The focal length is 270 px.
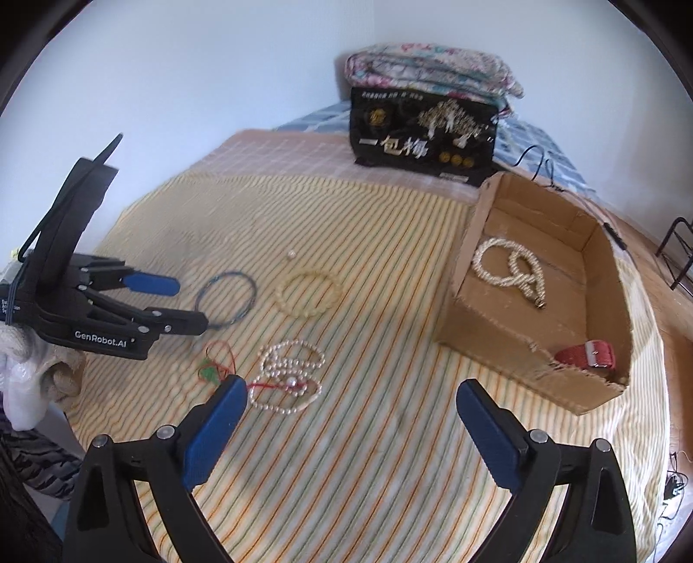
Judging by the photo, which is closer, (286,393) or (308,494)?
(308,494)

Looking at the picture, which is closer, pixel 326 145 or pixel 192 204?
pixel 192 204

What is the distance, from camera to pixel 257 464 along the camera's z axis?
0.152m

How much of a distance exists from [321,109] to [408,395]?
1.089 m

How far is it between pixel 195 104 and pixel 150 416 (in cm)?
64.7

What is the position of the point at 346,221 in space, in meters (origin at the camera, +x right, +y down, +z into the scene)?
(-0.003, -0.095, 0.306)

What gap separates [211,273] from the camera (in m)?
0.267

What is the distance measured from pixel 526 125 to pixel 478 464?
4.992ft

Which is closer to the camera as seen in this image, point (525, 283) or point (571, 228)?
point (525, 283)

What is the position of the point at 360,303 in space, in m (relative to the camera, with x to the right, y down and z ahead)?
(0.009, 0.002, 0.233)

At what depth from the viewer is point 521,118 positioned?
99.1 centimetres

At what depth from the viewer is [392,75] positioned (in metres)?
0.789

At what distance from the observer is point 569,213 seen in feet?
0.819

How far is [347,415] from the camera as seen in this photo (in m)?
0.174

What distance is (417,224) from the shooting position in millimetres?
301

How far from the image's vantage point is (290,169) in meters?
0.413

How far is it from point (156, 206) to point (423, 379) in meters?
0.516
